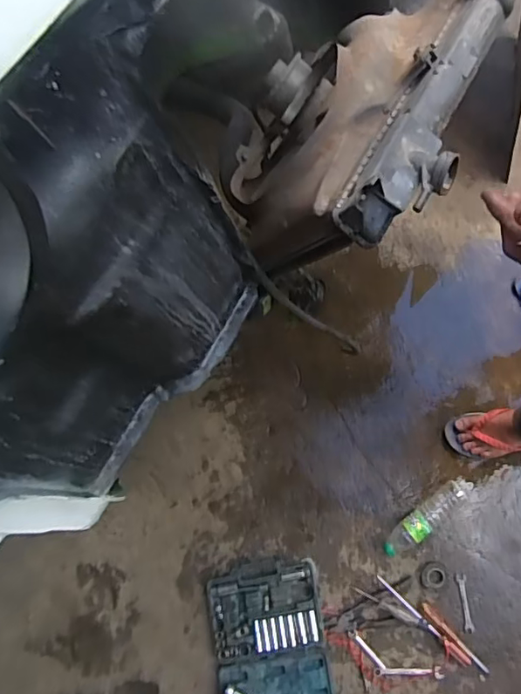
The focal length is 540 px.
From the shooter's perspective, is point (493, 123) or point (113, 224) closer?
point (113, 224)

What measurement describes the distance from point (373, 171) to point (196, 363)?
12.91 inches

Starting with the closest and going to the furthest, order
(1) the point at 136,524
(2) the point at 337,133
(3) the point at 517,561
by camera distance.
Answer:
(2) the point at 337,133, (3) the point at 517,561, (1) the point at 136,524

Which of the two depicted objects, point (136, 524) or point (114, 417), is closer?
point (114, 417)

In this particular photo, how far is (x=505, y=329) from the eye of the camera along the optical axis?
4.125 ft

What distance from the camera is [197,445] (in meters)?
1.32

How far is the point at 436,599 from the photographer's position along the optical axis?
1.12 m

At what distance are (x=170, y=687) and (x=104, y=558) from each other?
1.016 feet

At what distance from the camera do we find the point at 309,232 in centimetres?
55.4

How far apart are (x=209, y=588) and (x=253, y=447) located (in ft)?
1.05

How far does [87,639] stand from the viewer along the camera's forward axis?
4.106 feet

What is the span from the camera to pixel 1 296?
378mm

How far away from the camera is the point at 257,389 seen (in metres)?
1.30

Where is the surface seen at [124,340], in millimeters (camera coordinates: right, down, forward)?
(-126, -6, 554)

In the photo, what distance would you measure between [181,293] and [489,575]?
0.99m

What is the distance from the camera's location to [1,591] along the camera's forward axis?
50.29 inches

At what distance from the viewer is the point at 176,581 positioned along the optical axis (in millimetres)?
1247

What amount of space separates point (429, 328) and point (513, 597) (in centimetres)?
64.8

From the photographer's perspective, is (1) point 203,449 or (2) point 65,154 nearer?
(2) point 65,154

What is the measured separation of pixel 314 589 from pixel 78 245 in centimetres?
98.5

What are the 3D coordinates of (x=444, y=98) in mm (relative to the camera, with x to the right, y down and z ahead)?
(177, -237, 492)

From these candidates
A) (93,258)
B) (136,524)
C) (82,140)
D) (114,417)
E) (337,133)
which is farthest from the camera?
(136,524)

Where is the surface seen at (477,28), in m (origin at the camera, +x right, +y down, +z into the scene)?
(0.214, -0.312, 0.502)
